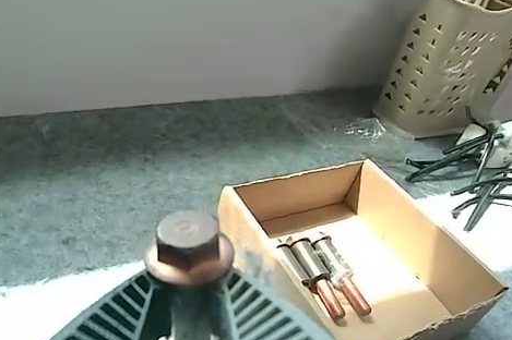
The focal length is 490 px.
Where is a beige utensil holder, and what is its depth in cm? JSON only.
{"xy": [460, 44], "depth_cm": 49.5}
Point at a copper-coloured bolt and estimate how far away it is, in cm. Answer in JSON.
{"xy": [188, 246], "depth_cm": 11.0}
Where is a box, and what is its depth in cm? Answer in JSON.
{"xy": [449, 256], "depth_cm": 37.6}
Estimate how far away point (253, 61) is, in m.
0.554
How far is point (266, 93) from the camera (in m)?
0.596
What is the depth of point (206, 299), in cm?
11.5
